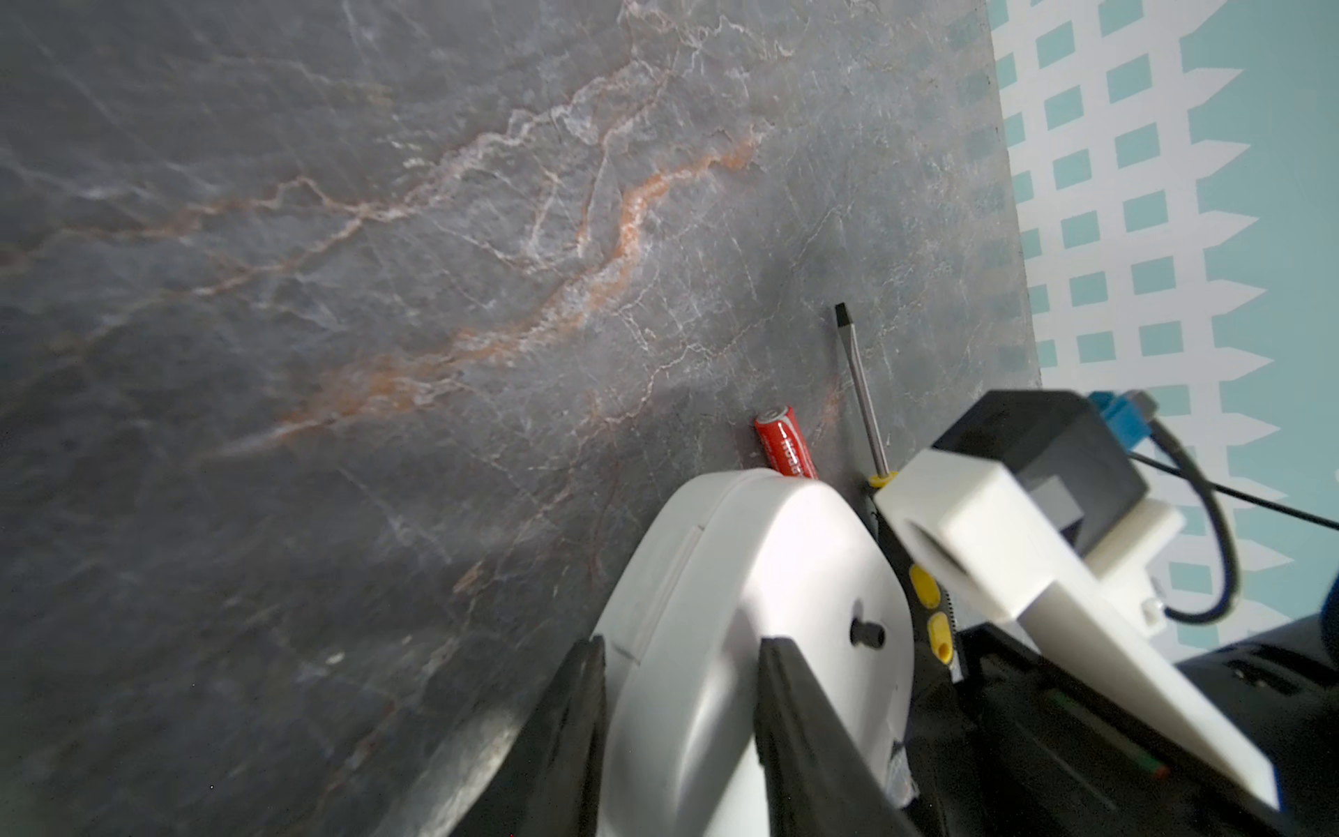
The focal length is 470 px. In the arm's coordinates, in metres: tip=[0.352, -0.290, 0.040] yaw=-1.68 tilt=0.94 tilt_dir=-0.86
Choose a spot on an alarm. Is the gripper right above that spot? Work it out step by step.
Alarm: pixel (753, 579)
Going straight down, the gripper lands at: (676, 671)
Gap right in the picture ~ 0.014 m
Gap up in the picture ~ 0.017 m
Picture right, in the arm's axes = (cos(yaw), sin(yaw)) = (cos(-1.68), sin(-1.68)) = (-0.109, -0.994)
Picture up, in the arm's axes = (-sin(yaw), cos(yaw)) = (0.994, -0.109)
Move = gap right * picture right + gap up * picture up = 0.014 * (-0.109, -0.994) + 0.017 * (0.994, -0.109) = (0.015, -0.016) m
New position = tip + move = (0.352, -0.290) + (0.015, -0.016) = (0.367, -0.306) m
Distance to move = sqrt(0.015**2 + (-0.016)**2) = 0.022 m
Lined up (within 0.02 m)? 0.022 >= 0.02, so no
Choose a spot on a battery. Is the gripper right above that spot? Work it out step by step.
Battery: pixel (783, 450)
Going straight down, the gripper lands at: (676, 671)
Gap right in the picture ~ 0.064 m
Gap up in the picture ~ 0.046 m
Picture right, in the arm's axes = (cos(yaw), sin(yaw)) = (cos(-1.68), sin(-1.68)) = (-0.109, -0.994)
Picture up, in the arm's axes = (-sin(yaw), cos(yaw)) = (0.994, -0.109)
Move = gap right * picture right + gap up * picture up = 0.064 * (-0.109, -0.994) + 0.046 * (0.994, -0.109) = (0.039, -0.069) m
New position = tip + move = (0.352, -0.290) + (0.039, -0.069) = (0.391, -0.359) m
Distance to move = sqrt(0.039**2 + (-0.069)**2) = 0.079 m
Lined up (within 0.02 m)? 0.079 >= 0.02, so no
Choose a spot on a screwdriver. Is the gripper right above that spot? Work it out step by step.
Screwdriver: pixel (863, 392)
Going straight down, the gripper lands at: (676, 671)
Gap right in the picture ~ 0.127 m
Gap up in the picture ~ 0.072 m
Picture right, in the arm's axes = (cos(yaw), sin(yaw)) = (cos(-1.68), sin(-1.68)) = (-0.109, -0.994)
Picture up, in the arm's axes = (-sin(yaw), cos(yaw)) = (0.994, -0.109)
Move = gap right * picture right + gap up * picture up = 0.127 * (-0.109, -0.994) + 0.072 * (0.994, -0.109) = (0.058, -0.134) m
New position = tip + move = (0.352, -0.290) + (0.058, -0.134) = (0.410, -0.424) m
Distance to move = sqrt(0.058**2 + (-0.134)**2) = 0.146 m
Lined up (within 0.02 m)? 0.146 >= 0.02, so no
